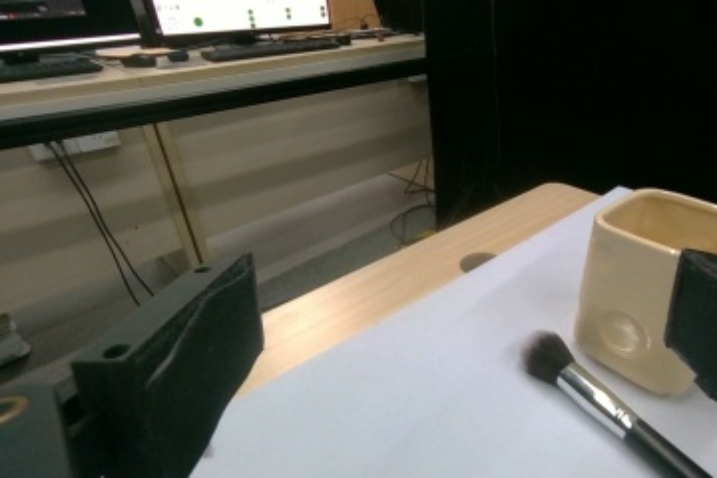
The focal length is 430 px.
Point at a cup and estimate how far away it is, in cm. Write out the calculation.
Location: (658, 222)
Edges: (610, 368), (694, 200)
Size in pixels = √((694 - 610)² + (368 - 200)²) = 188 px
Real size ≈ 12.8 cm
Depth = focal length × real size / size in pixels = 430 × 12.8 / 188 = 29.3 cm
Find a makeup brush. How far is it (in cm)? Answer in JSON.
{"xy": [550, 363], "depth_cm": 28.8}
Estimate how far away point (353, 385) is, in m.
0.30
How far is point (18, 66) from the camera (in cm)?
115.7
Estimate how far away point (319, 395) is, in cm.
29.5
